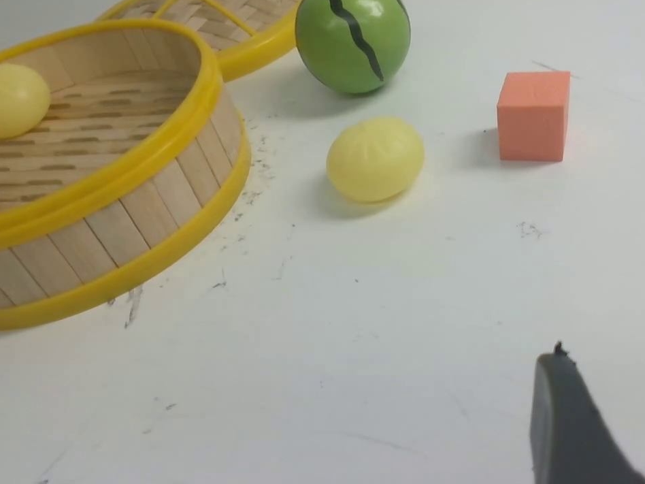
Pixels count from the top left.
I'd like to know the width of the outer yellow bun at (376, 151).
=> 2.0 in
